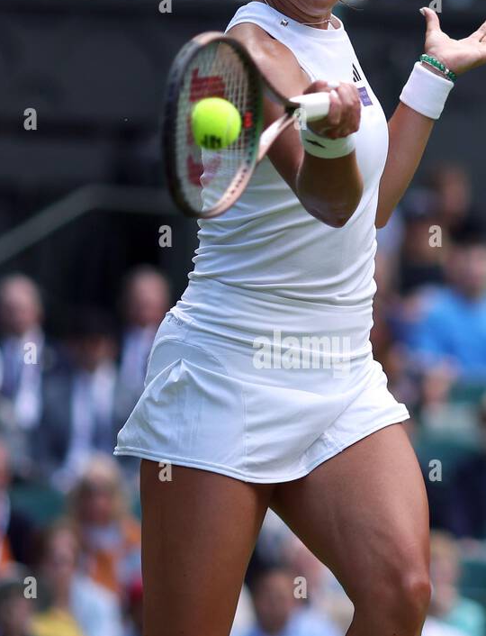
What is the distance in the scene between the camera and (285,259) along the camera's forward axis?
4.54 metres

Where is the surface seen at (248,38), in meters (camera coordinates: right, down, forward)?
(0.01, -0.52, 4.47)

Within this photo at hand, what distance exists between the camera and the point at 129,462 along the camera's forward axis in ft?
37.2

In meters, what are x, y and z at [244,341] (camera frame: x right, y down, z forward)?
(0.00, 0.05, 4.55)

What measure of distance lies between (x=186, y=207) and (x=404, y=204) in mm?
7947

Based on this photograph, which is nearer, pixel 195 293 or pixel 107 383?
pixel 195 293

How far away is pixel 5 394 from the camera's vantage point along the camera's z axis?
35.7 feet

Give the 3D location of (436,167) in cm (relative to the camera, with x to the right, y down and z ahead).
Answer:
(102, -79, 1244)

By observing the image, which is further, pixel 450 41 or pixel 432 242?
pixel 432 242

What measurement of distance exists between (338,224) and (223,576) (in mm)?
707

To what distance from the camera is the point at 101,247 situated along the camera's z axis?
12008 millimetres

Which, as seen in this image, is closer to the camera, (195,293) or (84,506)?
(195,293)

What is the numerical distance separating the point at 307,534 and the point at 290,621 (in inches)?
192

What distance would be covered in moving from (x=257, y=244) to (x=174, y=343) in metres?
0.26

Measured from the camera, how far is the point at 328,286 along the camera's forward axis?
180 inches

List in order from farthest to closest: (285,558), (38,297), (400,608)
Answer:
1. (38,297)
2. (285,558)
3. (400,608)

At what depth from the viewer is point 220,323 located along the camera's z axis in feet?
15.0

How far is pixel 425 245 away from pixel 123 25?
2028 millimetres

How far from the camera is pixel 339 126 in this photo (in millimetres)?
4206

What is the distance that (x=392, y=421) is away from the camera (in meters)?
4.63

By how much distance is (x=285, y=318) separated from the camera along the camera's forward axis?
14.9 ft

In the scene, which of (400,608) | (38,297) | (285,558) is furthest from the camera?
(38,297)

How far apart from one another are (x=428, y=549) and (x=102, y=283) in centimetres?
759
